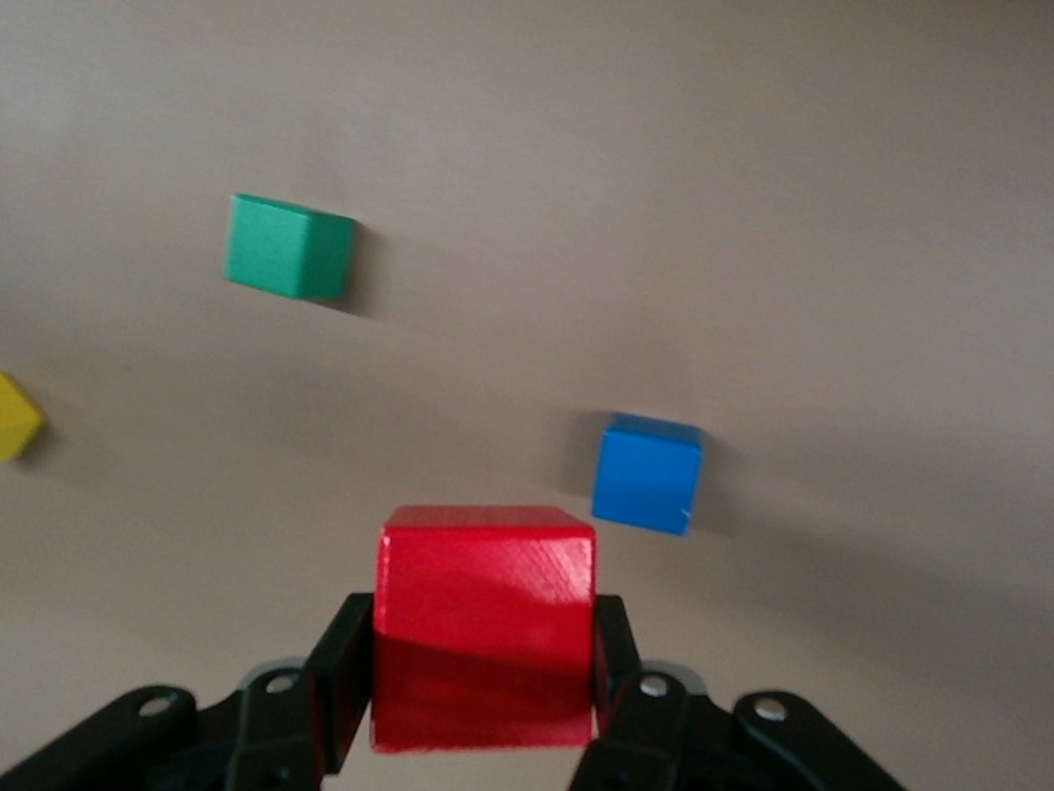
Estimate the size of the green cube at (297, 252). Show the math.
Physical size ~ 7.0 cm
Edge pixels: (228, 237), (351, 265)
Apparent size = sqrt((351 - 228)**2 + (265 - 237)**2) = 126 px
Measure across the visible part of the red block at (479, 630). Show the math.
Physical size ~ 4.8 cm
Edge pixels: (373, 630), (593, 630)
Apparent size = 593 - 373 = 220 px
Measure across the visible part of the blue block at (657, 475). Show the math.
Physical size ~ 5.1 cm
Edge pixels: (597, 464), (699, 483)
Apparent size = sqrt((699 - 597)**2 + (483 - 464)**2) = 104 px
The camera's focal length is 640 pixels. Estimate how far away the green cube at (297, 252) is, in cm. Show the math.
Depth = focal length * physical size / apparent size = 640 * 7.0 / 126 = 35.6 cm
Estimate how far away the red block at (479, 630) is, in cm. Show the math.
Depth = focal length * physical size / apparent size = 640 * 4.8 / 220 = 14.0 cm
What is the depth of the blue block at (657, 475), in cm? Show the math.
Depth = focal length * physical size / apparent size = 640 * 5.1 / 104 = 31.4 cm
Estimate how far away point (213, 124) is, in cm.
40.1
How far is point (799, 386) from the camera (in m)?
0.345
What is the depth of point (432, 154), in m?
0.371
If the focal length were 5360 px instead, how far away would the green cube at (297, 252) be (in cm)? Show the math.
Depth = focal length * physical size / apparent size = 5360 * 7.0 / 126 = 297.8 cm
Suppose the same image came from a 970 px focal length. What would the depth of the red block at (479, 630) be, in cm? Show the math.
Depth = focal length * physical size / apparent size = 970 * 4.8 / 220 = 21.2 cm
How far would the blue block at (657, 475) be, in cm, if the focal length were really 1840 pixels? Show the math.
Depth = focal length * physical size / apparent size = 1840 * 5.1 / 104 = 90.2 cm
